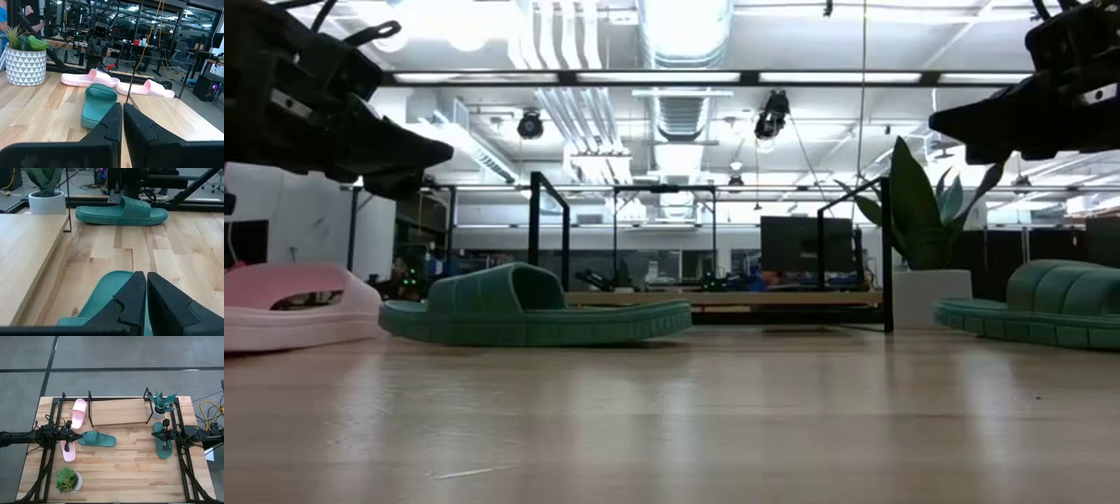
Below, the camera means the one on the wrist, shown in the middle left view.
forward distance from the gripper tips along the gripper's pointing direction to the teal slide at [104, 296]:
14 cm
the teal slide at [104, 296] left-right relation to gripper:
left
